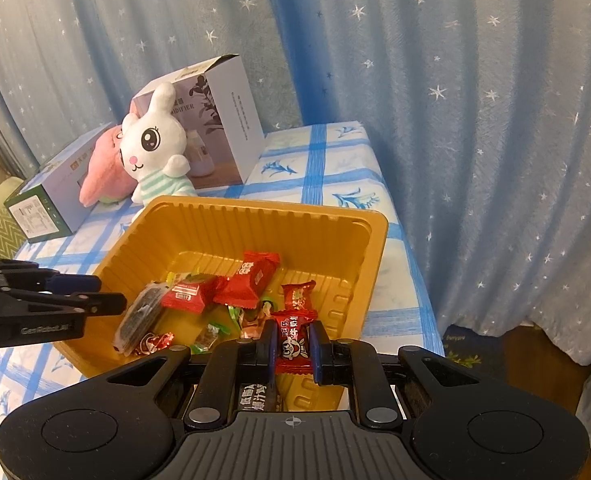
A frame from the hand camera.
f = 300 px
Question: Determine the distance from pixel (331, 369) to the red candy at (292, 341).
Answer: About 45 mm, straight-line.

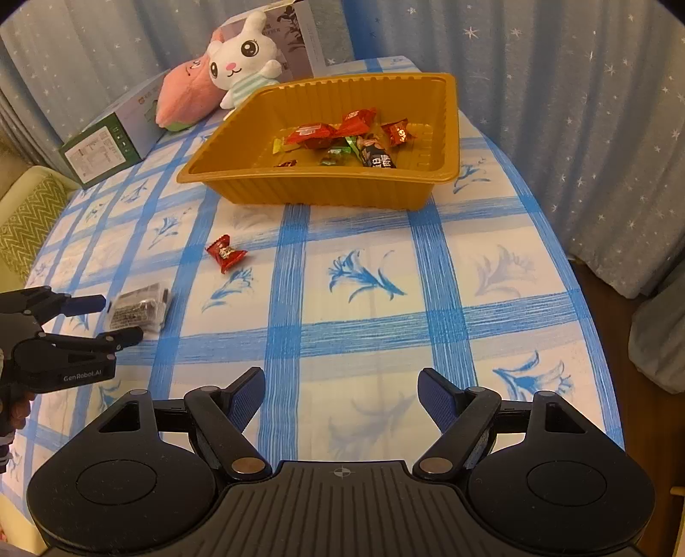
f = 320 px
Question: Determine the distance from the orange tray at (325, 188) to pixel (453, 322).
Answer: About 159 mm, straight-line.

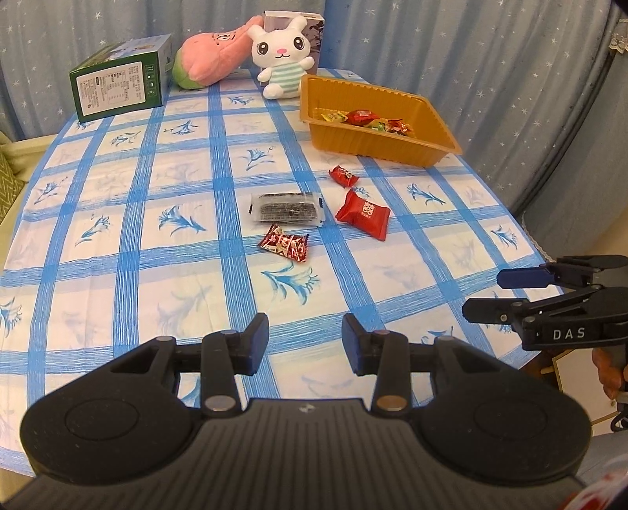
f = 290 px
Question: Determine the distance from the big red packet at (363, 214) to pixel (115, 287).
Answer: About 295 mm, straight-line.

